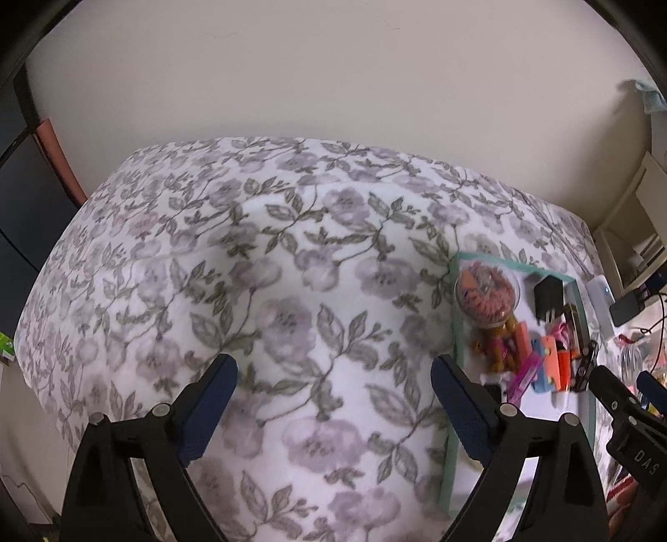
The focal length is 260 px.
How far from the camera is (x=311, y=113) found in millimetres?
430

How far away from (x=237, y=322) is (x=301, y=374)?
9.4 cm

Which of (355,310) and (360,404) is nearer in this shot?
(360,404)

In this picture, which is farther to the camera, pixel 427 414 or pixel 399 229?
pixel 399 229

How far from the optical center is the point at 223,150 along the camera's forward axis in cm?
46.4

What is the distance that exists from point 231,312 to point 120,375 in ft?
0.606

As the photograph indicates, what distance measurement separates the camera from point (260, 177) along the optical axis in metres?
0.403

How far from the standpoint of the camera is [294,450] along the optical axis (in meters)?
0.207

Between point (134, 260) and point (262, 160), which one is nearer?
point (134, 260)

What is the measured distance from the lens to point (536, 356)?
18.8 centimetres

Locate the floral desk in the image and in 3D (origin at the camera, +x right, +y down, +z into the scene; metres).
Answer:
[271, 250], at (-0.078, -0.046, 0.321)

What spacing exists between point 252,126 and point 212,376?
575 millimetres

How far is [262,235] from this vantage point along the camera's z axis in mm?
332

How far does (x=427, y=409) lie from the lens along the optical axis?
0.224 metres

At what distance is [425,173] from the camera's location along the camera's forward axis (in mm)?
403

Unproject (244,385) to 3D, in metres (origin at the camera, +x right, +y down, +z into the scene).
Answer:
(-0.090, 0.101, 0.238)

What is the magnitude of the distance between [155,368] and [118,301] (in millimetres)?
140

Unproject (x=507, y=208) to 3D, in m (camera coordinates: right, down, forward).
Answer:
(0.316, -0.141, 0.369)
